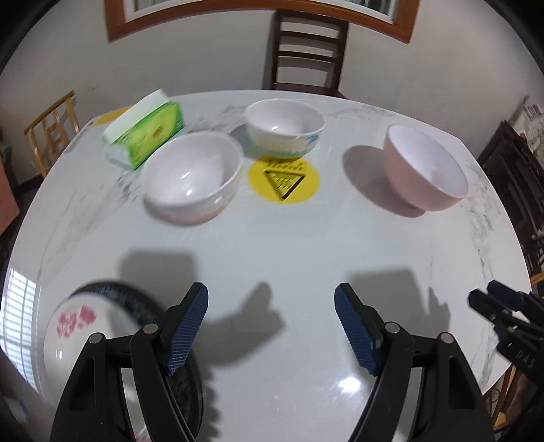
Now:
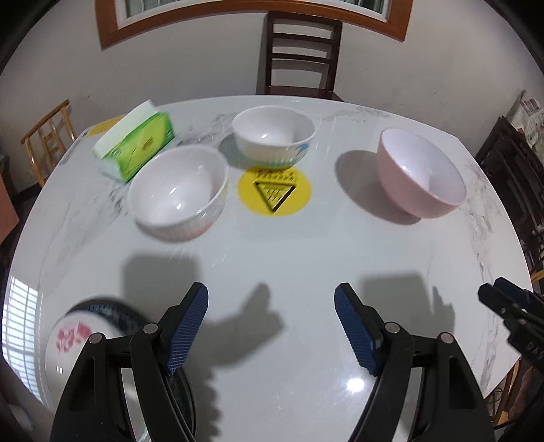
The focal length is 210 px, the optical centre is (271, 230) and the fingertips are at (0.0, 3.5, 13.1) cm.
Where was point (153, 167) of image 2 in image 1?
[167, 151]
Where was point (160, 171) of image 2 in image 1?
[173, 155]
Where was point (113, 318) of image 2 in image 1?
[119, 300]
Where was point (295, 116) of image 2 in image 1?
[305, 110]
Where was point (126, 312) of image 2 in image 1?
[134, 295]
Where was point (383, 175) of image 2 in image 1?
[388, 170]
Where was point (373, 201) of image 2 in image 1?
[379, 194]
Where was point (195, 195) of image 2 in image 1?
[207, 181]
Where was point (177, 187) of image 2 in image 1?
[189, 172]
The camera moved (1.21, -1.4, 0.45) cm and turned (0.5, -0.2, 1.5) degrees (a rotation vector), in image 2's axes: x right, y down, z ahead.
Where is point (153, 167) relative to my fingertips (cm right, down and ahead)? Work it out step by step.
Same point in image 1: (167, 151)
Lens distortion: too large to triangulate
Depth ≈ 21.2 cm
Right of the camera ≈ -13.9 cm
Down from the camera ≈ -7.5 cm
From the fingertips = (right, down, depth) - fingertips = (-13.9, -7.5, 21.2) - (0.0, 3.5, 13.1) = (-13.9, -11.0, 8.1) cm
Would closing now pinch that exact spot? no
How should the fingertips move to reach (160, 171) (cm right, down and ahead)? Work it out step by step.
Same point in image 1: (173, 155)
Lens distortion: too large to triangulate
Depth ≈ 22.1 cm
Right of the camera ≈ -13.4 cm
Down from the camera ≈ -7.1 cm
From the fingertips = (right, down, depth) - fingertips = (-13.4, -7.1, 22.1) - (0.0, 3.5, 13.1) = (-13.4, -10.6, 9.0) cm
Would closing now pinch that exact spot? no
